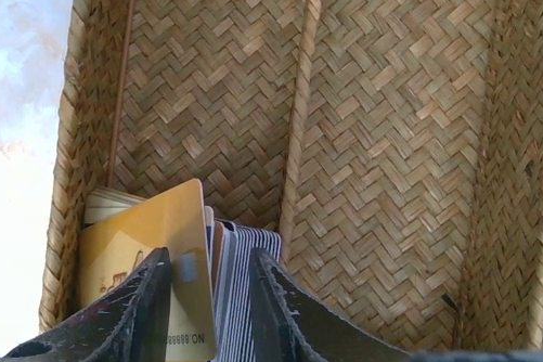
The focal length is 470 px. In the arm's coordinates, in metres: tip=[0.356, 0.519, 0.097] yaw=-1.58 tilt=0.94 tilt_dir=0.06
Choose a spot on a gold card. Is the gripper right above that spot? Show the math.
Gold card: pixel (164, 222)
Spot straight below the gripper: (211, 257)
Gap right in the image ≈ -0.017 m
Gap up in the image ≈ 0.011 m
Image right, in the arm's axes = (cos(yaw), sin(yaw)) = (cos(-1.58), sin(-1.58)) = (-0.009, -1.000)
Image up, in the arm's axes = (-sin(yaw), cos(yaw)) = (1.000, -0.009)
Move = gap right × image right + gap up × image up = -0.017 × (-0.009, -1.000) + 0.011 × (1.000, -0.009) = (0.011, 0.017) m
Goal = tip + move = (0.356, 0.519) + (0.011, 0.017) = (0.367, 0.536) m
Length of the move = √(0.011² + 0.017²) = 0.02025 m
Lined up (within 0.02 m)? 0.02025 ≥ 0.02, so no
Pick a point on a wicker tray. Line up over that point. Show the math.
Wicker tray: pixel (406, 83)
Spot straight below the gripper: (211, 257)
Gap right in the image ≈ 0.084 m
Gap up in the image ≈ 0.077 m
Image right, in the arm's axes = (cos(yaw), sin(yaw)) = (cos(-1.58), sin(-1.58)) = (-0.009, -1.000)
Image up, in the arm's axes = (-sin(yaw), cos(yaw)) = (1.000, -0.009)
Move = gap right × image right + gap up × image up = 0.084 × (-0.009, -1.000) + 0.077 × (1.000, -0.009) = (0.076, -0.085) m
Goal = tip + move = (0.356, 0.519) + (0.076, -0.085) = (0.432, 0.434) m
Length of the move = √(0.076² + (-0.085)²) = 0.114 m
Lined up before moving (within 0.02 m)? 0.114 ≥ 0.02, so no
